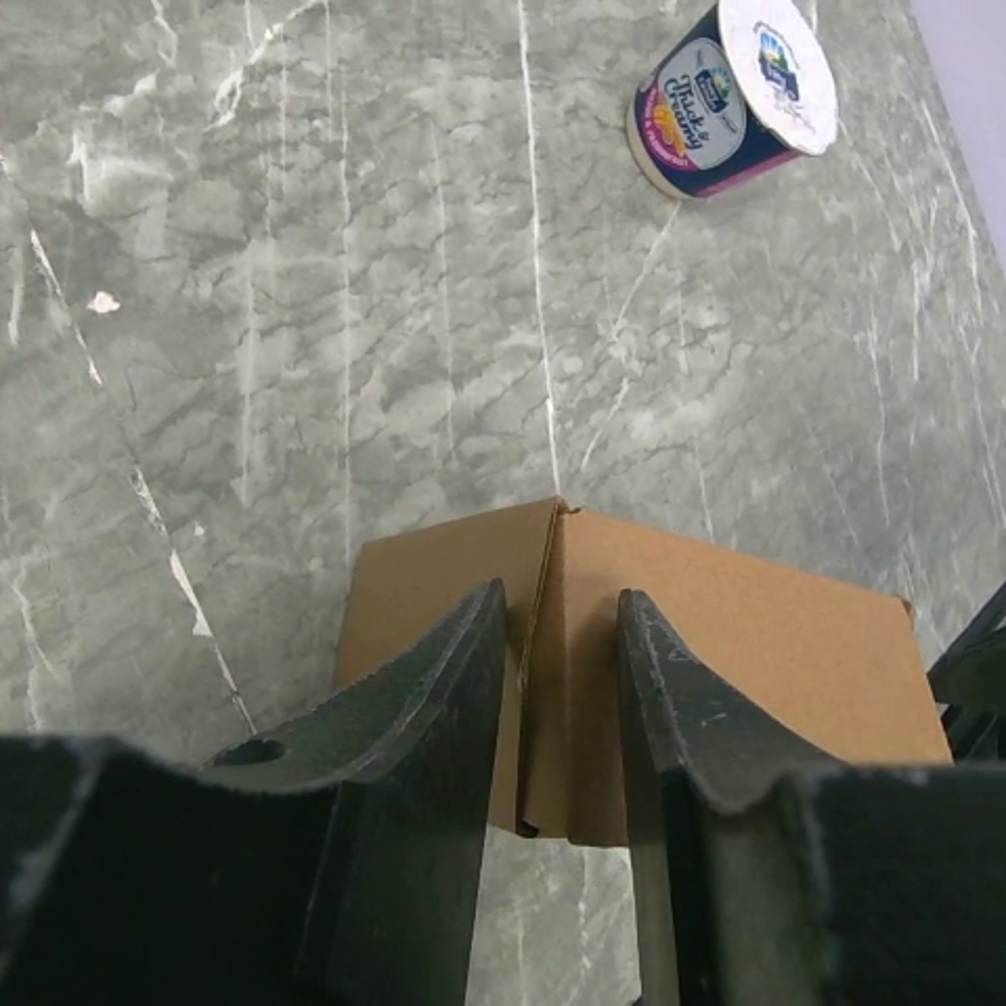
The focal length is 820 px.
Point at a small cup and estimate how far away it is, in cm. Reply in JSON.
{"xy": [736, 103], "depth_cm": 30.1}
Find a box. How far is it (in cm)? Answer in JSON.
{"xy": [816, 648], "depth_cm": 18.1}
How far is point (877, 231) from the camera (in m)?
0.480
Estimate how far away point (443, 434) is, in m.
0.262
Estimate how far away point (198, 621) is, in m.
0.205
